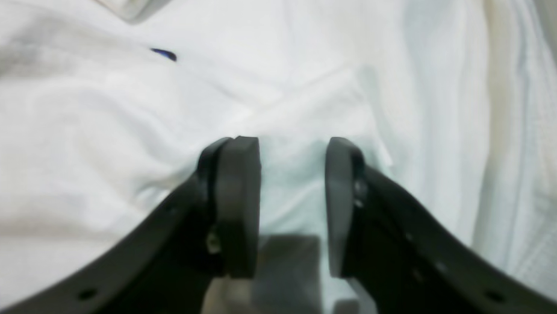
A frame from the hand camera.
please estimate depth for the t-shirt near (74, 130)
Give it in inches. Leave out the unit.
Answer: 4.8
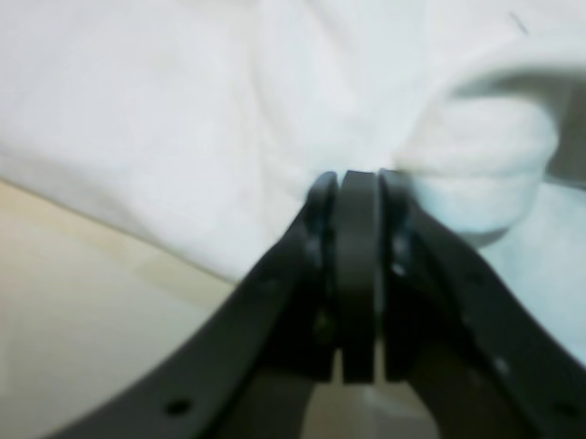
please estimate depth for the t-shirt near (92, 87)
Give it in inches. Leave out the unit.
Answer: 6.3
